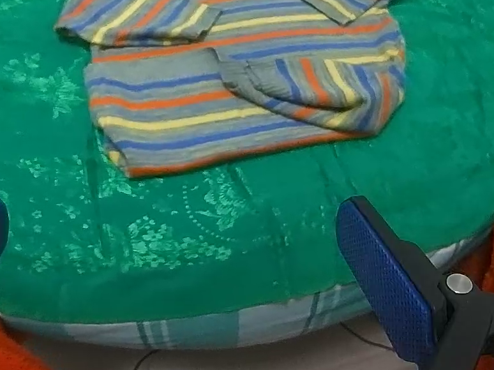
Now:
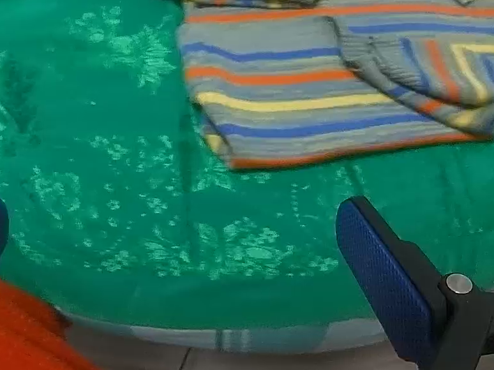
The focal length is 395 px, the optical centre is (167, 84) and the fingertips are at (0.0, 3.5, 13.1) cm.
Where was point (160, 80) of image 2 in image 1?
[72, 111]
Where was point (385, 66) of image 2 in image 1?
[259, 84]
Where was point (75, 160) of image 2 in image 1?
[5, 180]
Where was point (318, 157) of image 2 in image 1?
[202, 162]
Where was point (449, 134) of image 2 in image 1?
[324, 134]
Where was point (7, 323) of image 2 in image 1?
out of view
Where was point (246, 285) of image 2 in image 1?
[155, 276]
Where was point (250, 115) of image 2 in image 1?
[143, 132]
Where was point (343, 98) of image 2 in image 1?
[224, 113]
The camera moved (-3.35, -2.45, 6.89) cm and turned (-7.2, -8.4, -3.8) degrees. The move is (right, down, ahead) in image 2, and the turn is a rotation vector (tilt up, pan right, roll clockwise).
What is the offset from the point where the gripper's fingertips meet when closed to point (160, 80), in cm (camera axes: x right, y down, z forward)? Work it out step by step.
Match in image 1: (72, 111)
Lens distortion: too large to triangulate
Depth: about 34.4 cm
Right of the camera = (x - centre x) * depth / focal length = (160 - 167) * 34.4 / 395 = -0.6 cm
Down from the camera = (y - centre y) * depth / focal length = (80 - 84) * 34.4 / 395 = -0.3 cm
Offset = (right, down, depth) - fingertips = (-0.6, -0.3, 34.4) - (0.0, 3.5, 13.1) = (-0.6, -3.8, 21.3) cm
Is that point where the fingertips would close? no
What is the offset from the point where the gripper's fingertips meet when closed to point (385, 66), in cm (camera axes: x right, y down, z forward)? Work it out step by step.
Match in image 1: (259, 84)
Lens distortion: too large to triangulate
Depth: about 28.7 cm
Right of the camera: about 17.8 cm
Down from the camera: about -1.4 cm
Offset = (right, down, depth) - fingertips = (17.8, -1.4, 28.7) - (0.0, 3.5, 13.1) = (17.8, -4.9, 15.6) cm
Is that point where the fingertips would close? no
